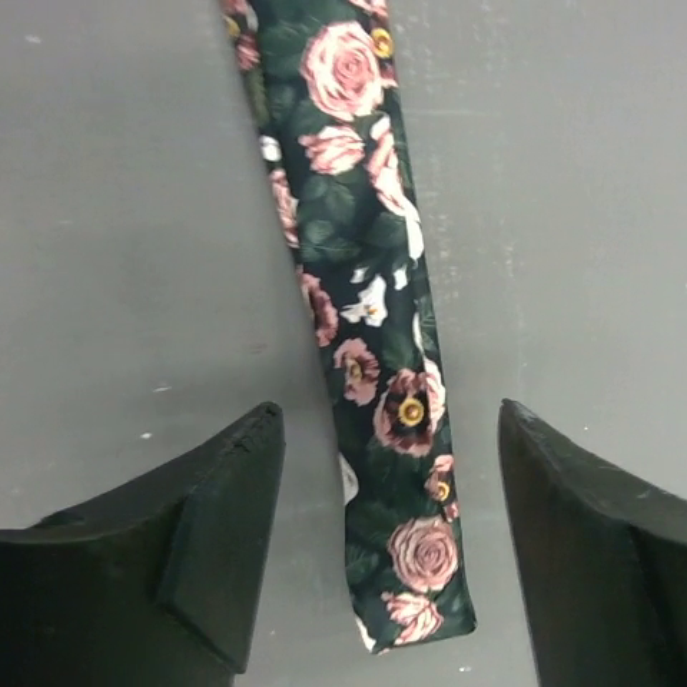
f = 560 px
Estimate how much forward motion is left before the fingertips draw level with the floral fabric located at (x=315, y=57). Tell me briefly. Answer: About 7.2 centimetres.
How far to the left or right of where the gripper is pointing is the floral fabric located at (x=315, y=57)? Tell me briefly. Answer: About 2.0 centimetres to the left.
